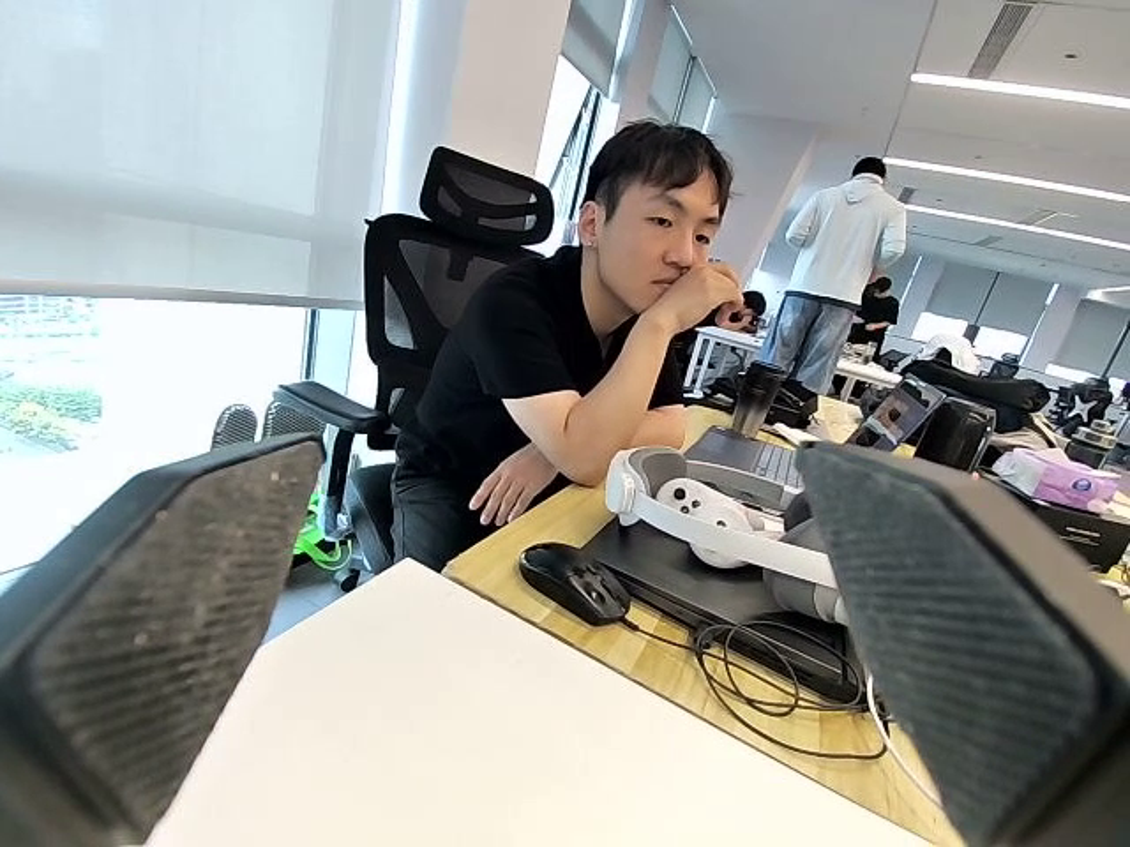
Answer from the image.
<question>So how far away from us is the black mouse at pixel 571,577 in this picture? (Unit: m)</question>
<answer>0.461 m</answer>
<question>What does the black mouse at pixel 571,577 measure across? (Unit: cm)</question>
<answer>4.9 cm</answer>
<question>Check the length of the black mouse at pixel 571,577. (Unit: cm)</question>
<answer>10.5 cm</answer>
